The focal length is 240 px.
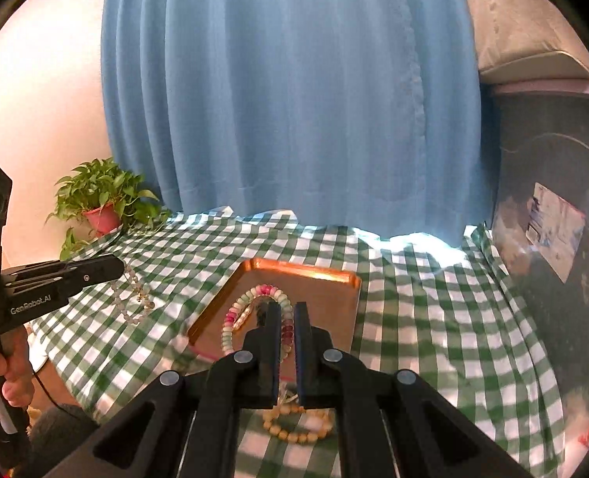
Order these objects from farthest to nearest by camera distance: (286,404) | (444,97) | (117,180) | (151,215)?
(151,215) > (117,180) > (444,97) > (286,404)

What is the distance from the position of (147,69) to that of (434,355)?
103.6cm

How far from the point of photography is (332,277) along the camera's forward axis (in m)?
0.48

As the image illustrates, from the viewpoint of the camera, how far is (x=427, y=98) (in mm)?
403

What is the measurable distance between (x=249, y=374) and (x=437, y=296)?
44.5 cm

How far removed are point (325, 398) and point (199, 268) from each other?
0.52m

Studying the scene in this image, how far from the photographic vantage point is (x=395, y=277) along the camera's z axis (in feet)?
1.48

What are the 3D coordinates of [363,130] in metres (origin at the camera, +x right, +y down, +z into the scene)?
(0.152, -0.238, 0.474)

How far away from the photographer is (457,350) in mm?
284

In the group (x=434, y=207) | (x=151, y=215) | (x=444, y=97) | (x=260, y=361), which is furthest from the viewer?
(x=151, y=215)

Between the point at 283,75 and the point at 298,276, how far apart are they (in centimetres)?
48.8

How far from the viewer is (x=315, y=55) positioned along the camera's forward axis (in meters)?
0.42

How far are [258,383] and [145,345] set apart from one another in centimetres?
38.5

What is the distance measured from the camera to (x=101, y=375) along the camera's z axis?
0.25 metres

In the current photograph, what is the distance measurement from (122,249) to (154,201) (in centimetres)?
21.7

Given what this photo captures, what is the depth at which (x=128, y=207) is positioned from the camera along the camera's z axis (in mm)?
703

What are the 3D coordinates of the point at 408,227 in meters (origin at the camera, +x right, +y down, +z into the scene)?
(0.279, -0.029, 0.540)

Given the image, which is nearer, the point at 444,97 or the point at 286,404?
the point at 286,404

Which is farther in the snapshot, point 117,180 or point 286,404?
point 117,180

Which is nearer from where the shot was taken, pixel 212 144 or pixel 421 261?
pixel 421 261

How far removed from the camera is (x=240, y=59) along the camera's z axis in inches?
19.50

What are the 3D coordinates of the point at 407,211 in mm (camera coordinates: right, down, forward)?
(269, -67, 521)

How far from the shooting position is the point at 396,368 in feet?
0.93
